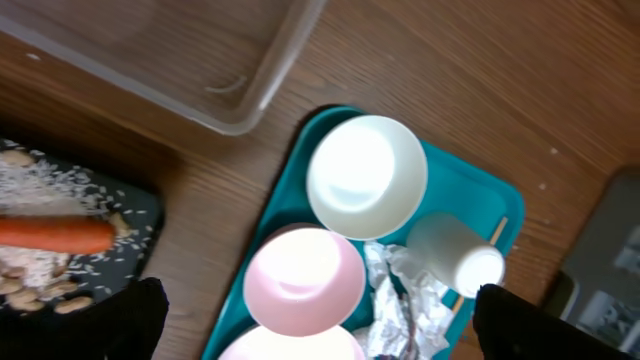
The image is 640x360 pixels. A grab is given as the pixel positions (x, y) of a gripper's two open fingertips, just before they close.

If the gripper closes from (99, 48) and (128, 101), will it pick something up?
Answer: Yes

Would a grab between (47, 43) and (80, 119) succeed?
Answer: No

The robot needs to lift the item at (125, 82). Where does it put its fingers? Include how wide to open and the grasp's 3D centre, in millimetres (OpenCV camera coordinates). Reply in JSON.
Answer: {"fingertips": [[112, 93], [126, 57]], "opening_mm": 29, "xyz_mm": [-149, -78, 238]}

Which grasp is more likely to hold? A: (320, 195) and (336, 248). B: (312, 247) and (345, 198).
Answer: B

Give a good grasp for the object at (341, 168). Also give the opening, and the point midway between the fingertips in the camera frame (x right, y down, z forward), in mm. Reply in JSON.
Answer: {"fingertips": [[235, 299], [276, 269]], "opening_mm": 52, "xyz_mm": [-67, 106, 334]}

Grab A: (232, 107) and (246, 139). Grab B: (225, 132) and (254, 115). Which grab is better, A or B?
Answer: A

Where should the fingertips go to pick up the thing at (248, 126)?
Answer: [[238, 94], [259, 137]]

